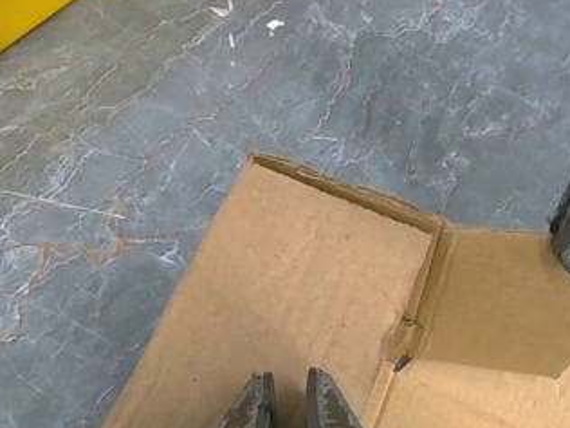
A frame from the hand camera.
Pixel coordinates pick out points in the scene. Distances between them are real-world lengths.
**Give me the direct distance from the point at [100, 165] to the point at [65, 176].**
approximately 0.5 inches

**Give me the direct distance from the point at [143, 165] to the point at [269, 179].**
approximately 4.8 inches

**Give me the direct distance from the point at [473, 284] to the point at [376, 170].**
approximately 5.0 inches

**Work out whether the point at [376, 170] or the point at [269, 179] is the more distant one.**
the point at [376, 170]

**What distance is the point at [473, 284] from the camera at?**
approximately 7.2 inches

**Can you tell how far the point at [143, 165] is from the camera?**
approximately 11.3 inches

